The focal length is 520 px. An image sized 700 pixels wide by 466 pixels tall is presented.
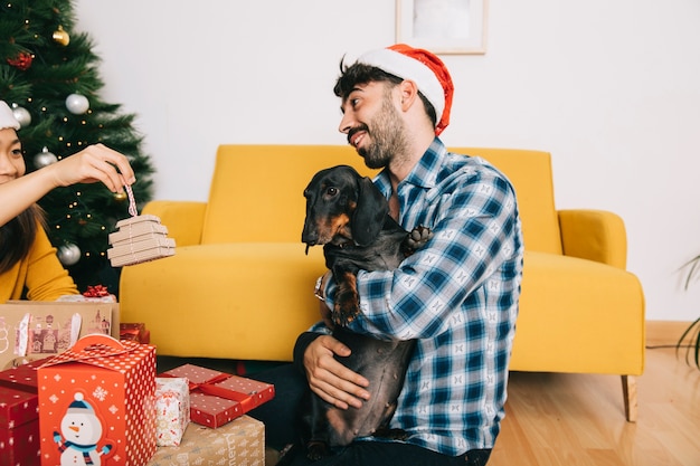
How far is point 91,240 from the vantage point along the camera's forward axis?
2539 millimetres

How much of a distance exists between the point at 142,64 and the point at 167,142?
45 cm

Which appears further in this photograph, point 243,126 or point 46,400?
point 243,126

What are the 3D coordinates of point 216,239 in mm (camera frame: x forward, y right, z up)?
(2543, -651, -33)

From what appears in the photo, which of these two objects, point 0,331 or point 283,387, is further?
point 283,387

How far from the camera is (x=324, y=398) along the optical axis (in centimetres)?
114

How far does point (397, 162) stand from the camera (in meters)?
1.29

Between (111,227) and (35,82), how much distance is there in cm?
75

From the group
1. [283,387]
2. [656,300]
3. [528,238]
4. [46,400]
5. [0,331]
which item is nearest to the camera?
[46,400]

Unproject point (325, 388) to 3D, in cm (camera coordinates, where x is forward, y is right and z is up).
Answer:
(113, -5, -34)

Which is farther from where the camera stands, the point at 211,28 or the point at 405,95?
the point at 211,28

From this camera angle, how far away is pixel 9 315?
110cm

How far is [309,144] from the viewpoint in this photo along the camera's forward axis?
9.27 feet

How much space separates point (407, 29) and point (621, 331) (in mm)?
1859

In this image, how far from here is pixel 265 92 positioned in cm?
292

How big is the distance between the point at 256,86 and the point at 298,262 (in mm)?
1423

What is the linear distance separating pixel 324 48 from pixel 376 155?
1803 mm

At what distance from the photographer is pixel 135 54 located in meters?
2.94

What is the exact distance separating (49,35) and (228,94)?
89cm

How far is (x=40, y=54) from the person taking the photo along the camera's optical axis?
2479mm

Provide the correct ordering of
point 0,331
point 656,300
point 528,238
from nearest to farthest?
point 0,331
point 528,238
point 656,300

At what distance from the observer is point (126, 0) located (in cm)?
291

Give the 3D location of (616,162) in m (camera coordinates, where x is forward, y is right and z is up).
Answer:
(2.87, 1.47, 0.39)
